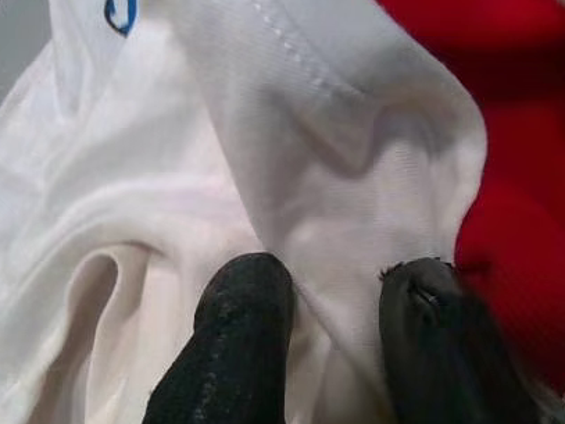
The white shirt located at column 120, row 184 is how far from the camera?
15.1 centimetres
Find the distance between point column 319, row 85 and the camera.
9.0 centimetres
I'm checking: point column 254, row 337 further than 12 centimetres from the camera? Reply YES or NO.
NO
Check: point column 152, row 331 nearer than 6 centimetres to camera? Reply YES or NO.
NO
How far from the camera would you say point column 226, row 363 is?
6.8 centimetres
